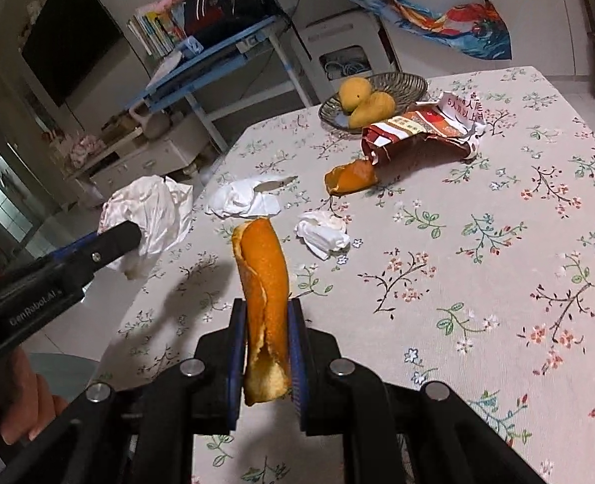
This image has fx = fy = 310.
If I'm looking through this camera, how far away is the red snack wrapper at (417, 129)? 22.7cm or so.
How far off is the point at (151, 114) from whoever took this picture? Somewhere near 144.6cm.
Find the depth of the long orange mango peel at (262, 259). Looks like 11.5cm.
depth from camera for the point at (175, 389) Roughly 6.4cm.
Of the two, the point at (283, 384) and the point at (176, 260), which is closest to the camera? Should be the point at (283, 384).
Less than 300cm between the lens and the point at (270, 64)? Yes.
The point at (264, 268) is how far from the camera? About 11.3cm from the camera.
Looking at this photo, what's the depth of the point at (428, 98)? About 33.6cm.
